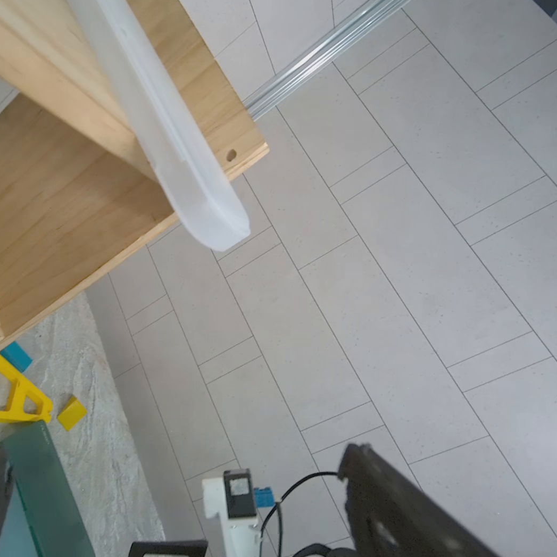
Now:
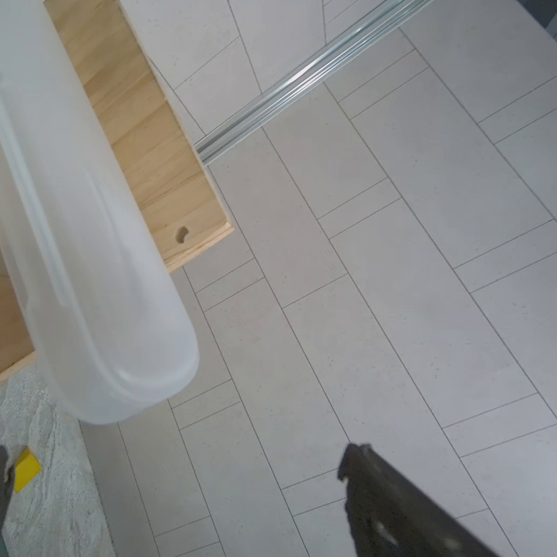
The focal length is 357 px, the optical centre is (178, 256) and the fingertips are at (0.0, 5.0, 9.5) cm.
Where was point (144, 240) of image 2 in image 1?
[210, 153]
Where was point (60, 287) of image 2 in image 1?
[179, 149]
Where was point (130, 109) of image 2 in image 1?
[187, 69]
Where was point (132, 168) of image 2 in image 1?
[191, 111]
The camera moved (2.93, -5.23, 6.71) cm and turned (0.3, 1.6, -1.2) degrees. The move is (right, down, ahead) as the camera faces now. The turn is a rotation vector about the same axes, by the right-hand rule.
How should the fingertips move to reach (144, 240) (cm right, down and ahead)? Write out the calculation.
In image 1: (210, 153)
Lens distortion: small, but non-square pixels can throw off triangulation
Depth ≈ 15.3 cm
Right of the camera = (x - centre x) × depth / focal length = (144 - 178) × 15.3 / 357 = -1.5 cm
Down from the camera = (y - centre y) × depth / focal length = (240 - 256) × 15.3 / 357 = -0.7 cm
Offset = (right, down, depth) - fingertips = (-1.5, -0.7, 15.3) - (0.0, 5.0, 9.5) = (-1.5, -5.7, 5.8) cm
Between the fingers? no
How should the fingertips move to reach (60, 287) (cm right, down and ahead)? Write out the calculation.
In image 1: (179, 149)
Lens distortion: small, but non-square pixels can throw off triangulation
Depth ≈ 9.9 cm
Right of the camera = (x - centre x) × depth / focal length = (60 - 178) × 9.9 / 357 = -3.3 cm
Down from the camera = (y - centre y) × depth / focal length = (287 - 256) × 9.9 / 357 = 0.9 cm
Offset = (right, down, depth) - fingertips = (-3.3, 0.9, 9.9) - (0.0, 5.0, 9.5) = (-3.3, -4.1, 0.4) cm
Between the fingers? no
